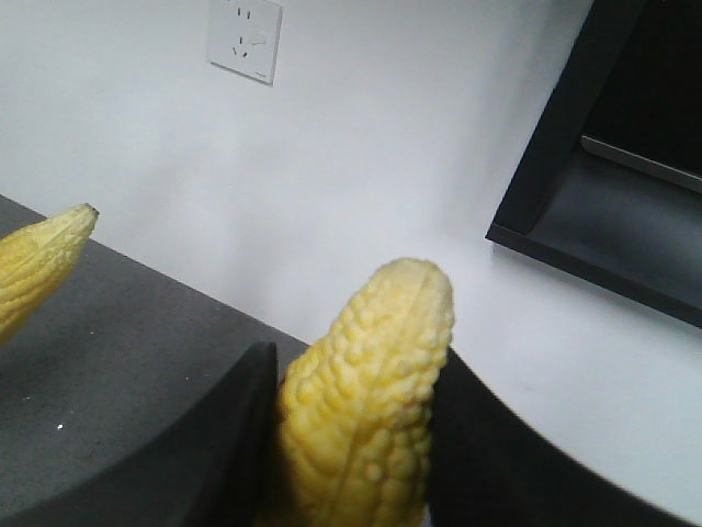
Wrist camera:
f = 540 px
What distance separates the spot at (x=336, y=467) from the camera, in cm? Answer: 9.7
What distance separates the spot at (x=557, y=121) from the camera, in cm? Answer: 48.3
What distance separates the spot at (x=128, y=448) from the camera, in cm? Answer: 61.5
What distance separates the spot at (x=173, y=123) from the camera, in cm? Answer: 72.7
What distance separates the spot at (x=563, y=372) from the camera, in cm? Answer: 67.1
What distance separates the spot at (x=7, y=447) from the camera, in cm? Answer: 58.4
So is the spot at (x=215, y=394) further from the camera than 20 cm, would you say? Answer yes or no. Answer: no
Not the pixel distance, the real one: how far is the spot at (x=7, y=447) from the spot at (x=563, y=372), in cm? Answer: 63.5
